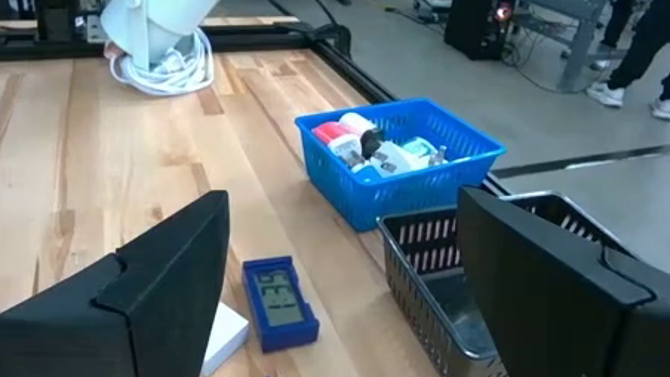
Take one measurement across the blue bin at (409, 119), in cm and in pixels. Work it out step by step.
Physical span ≈ 16.3 cm
Edge pixels: (309, 179), (490, 139)
Span in the image = sqrt((490 - 309)^2 + (179 - 139)^2) = 185 px
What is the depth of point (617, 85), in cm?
280.1
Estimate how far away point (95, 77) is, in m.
0.62
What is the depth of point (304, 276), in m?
0.34
